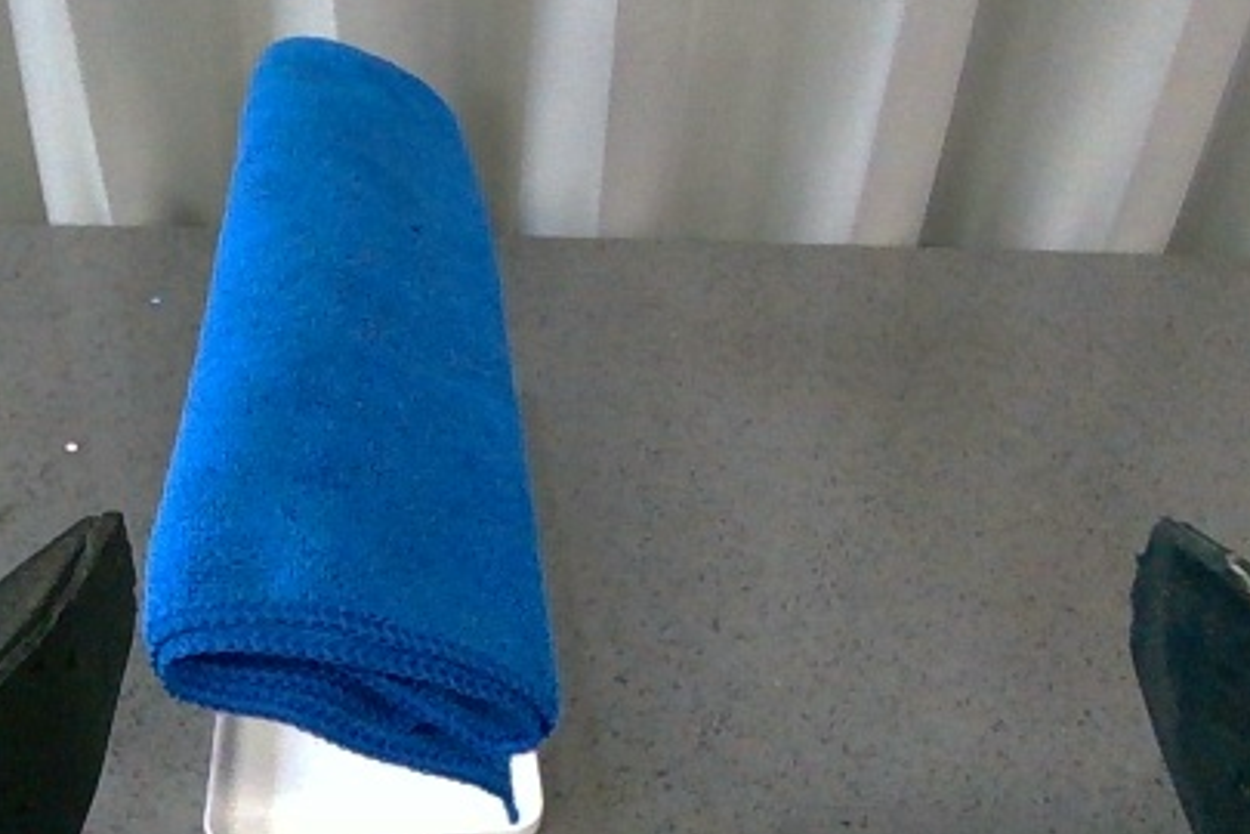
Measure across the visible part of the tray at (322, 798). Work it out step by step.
Actual size: about 10.8 cm
Opposite edges: (206, 786), (538, 823)
Apparent size = sqrt((538 - 206)^2 + (823 - 786)^2) = 334 px
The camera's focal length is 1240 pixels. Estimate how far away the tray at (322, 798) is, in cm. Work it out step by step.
Distance = focal length * actual size / apparent size = 1240 * 10.8 / 334 = 40.1 cm
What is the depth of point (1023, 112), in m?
0.729
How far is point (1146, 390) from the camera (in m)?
0.624
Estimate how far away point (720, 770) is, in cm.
41.3
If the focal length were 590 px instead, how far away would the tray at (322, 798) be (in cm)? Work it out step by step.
Distance = focal length * actual size / apparent size = 590 * 10.8 / 334 = 19.1 cm
